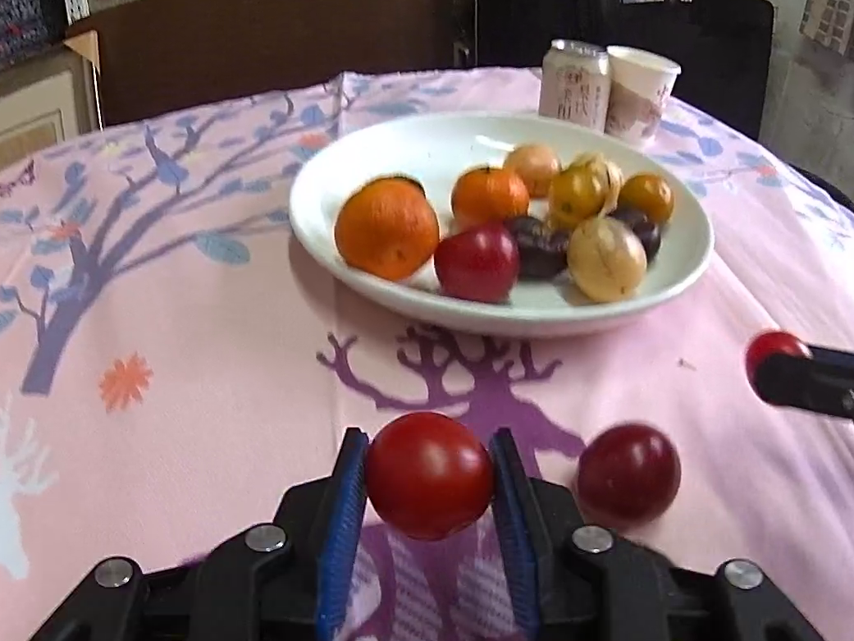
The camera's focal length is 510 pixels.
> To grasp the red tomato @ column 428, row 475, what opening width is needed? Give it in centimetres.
Roughly 2.9 cm.
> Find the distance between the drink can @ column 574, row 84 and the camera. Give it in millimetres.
Approximately 392 mm.
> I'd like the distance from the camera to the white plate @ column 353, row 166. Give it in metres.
It's about 0.337 m away.
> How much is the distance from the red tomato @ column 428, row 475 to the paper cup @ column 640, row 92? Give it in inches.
approx 16.9 in
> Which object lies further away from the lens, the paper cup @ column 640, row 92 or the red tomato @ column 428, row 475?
Farther: the paper cup
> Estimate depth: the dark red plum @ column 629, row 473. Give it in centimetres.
Estimated at 15.1 cm.
